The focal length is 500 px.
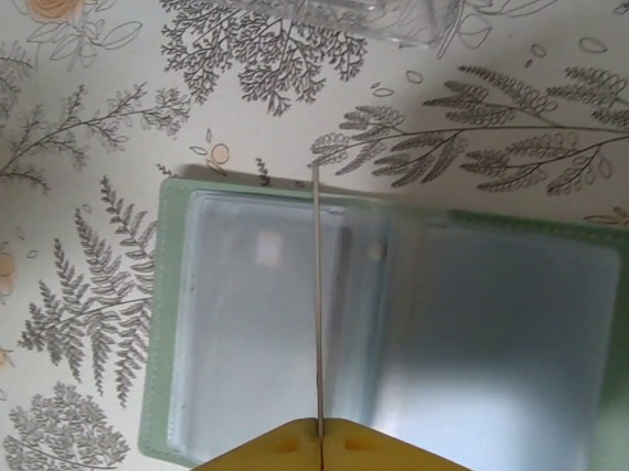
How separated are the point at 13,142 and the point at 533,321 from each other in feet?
0.737

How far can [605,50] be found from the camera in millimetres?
132

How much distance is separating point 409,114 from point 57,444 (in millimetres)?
202

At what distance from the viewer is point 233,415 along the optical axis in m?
0.178

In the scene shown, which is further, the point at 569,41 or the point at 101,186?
the point at 101,186

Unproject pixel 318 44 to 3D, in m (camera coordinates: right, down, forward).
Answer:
(0.001, -0.063, 0.165)

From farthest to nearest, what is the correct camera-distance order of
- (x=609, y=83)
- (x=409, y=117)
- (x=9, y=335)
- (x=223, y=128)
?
(x=9, y=335) > (x=223, y=128) > (x=409, y=117) > (x=609, y=83)

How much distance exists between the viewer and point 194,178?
18.5 cm

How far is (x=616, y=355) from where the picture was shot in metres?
0.130

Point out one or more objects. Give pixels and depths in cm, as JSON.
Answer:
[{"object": "card holder", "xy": [491, 330], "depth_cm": 14.3}]

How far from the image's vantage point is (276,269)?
17.1 cm

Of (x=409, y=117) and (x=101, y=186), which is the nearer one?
(x=409, y=117)

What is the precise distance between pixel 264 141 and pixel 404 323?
0.077 m

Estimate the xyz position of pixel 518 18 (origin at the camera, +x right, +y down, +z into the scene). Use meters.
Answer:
(0.057, -0.061, 0.141)

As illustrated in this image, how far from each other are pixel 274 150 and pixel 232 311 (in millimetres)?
59

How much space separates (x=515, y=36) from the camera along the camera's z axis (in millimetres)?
141

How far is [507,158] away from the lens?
142mm

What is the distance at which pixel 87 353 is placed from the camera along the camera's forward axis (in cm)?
20.7
